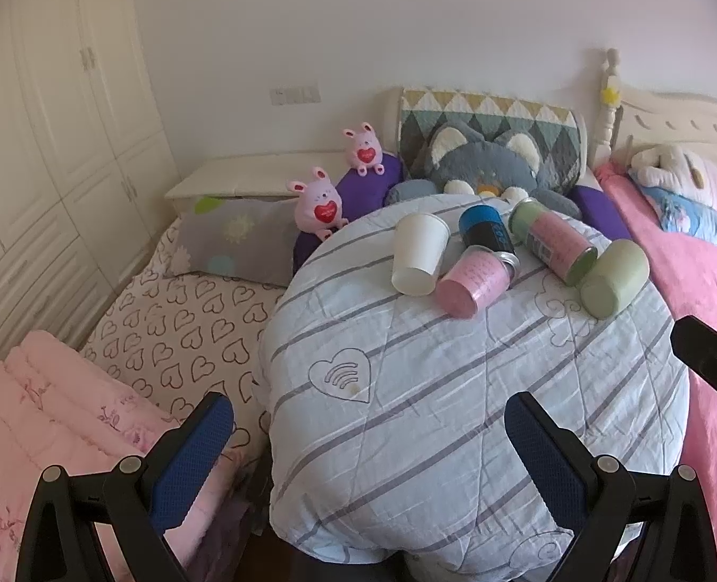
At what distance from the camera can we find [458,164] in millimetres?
946

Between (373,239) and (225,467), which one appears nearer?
(373,239)

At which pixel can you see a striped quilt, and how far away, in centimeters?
[427, 403], 29.2 centimeters

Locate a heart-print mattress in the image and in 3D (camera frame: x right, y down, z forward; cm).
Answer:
(177, 323), at (-62.2, 10.7, 100.4)

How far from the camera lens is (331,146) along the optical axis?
4.733 ft

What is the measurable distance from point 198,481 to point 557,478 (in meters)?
0.10

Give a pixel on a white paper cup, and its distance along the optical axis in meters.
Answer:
(419,261), 0.364 meters

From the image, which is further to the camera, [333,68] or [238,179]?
[238,179]

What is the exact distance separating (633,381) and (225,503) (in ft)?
2.33

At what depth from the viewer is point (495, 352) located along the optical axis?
1.066 feet

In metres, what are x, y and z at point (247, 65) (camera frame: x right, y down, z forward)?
(-0.536, -1.078, 1.228)

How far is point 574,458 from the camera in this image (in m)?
0.06

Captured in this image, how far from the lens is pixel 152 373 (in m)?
0.86

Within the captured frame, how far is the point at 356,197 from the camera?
2.924 feet

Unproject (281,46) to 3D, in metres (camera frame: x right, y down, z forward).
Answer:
(-0.347, -1.089, 1.130)

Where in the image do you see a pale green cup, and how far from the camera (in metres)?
[614, 278], 0.306 metres

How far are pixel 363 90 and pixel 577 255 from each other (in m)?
1.20

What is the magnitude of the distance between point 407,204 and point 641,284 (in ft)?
1.32

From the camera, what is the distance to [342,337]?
0.36 m

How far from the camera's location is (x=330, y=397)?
0.31 metres

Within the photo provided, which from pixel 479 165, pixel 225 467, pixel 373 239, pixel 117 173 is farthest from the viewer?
pixel 117 173

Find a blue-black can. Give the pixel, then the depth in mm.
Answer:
[486, 227], 389 mm

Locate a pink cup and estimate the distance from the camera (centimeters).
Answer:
(473, 283), 33.2 centimeters
